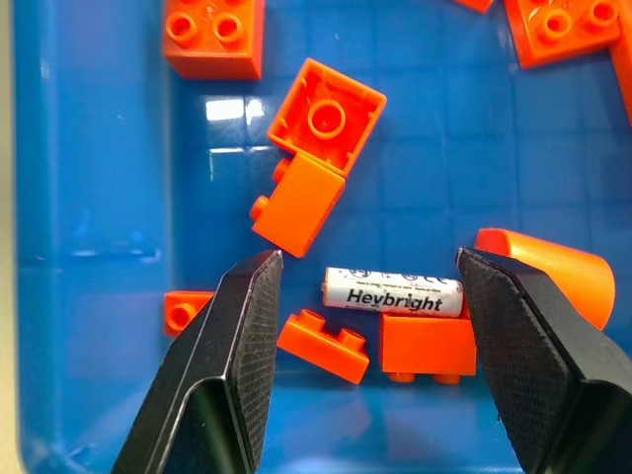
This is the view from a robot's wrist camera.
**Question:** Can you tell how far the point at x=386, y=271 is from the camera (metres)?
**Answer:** 0.146 metres

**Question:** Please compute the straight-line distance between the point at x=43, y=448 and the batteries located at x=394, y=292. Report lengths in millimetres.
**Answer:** 105 millimetres

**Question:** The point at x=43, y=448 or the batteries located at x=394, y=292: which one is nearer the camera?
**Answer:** the point at x=43, y=448

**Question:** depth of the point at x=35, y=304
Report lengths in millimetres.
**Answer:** 89 millimetres

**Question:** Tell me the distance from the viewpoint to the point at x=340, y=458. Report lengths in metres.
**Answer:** 0.098 metres

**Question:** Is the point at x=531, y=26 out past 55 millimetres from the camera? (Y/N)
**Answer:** Y

